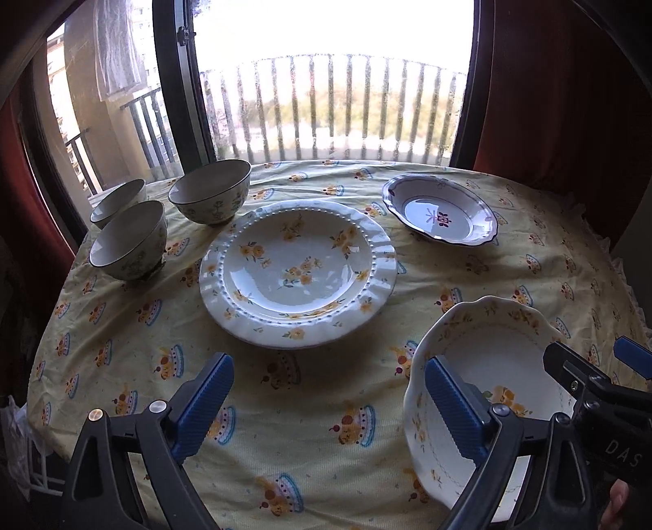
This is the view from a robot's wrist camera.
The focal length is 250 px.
Which is closest to the camera between the cloth located at <285, 428> and the surface at <386, 294>? Tell me briefly.
The cloth located at <285, 428>, it seems.
Of the beaded plate and the surface at <183, 404>, which is a longer way from the camera? Answer in a sentence.
The beaded plate is further.
Give a pixel on a blue-rimmed dish, and its distance along the optical axis in centimetres.
<440, 210>, 34.4 centimeters
